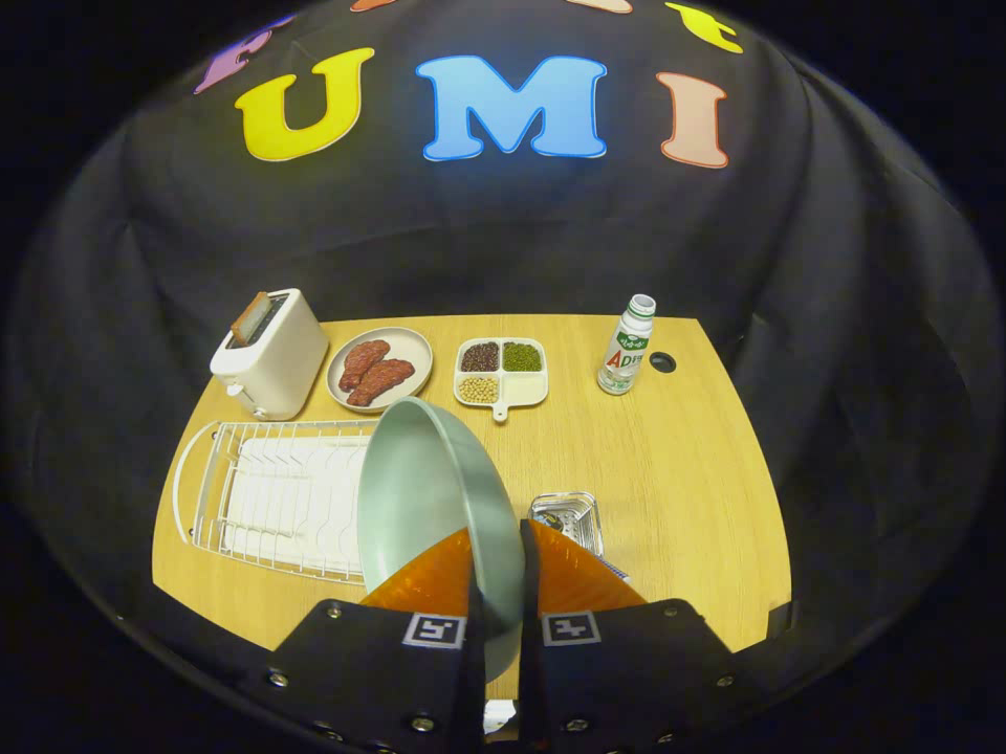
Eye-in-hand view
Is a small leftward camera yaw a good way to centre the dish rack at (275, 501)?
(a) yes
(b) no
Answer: a
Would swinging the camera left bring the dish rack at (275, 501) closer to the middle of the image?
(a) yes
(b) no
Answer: a
